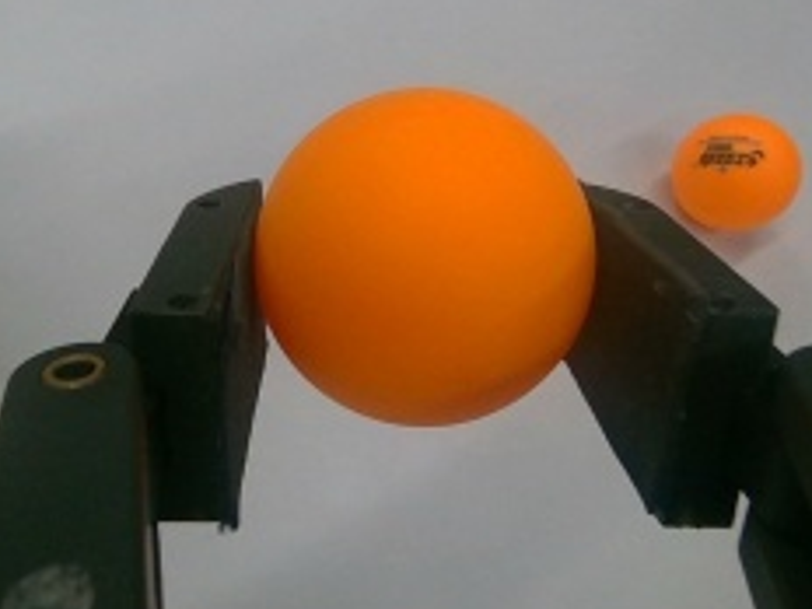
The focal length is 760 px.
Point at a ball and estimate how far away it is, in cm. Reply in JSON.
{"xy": [736, 166], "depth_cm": 24.4}
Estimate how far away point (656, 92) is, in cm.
30.3
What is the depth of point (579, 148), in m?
0.284
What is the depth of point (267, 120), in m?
0.274
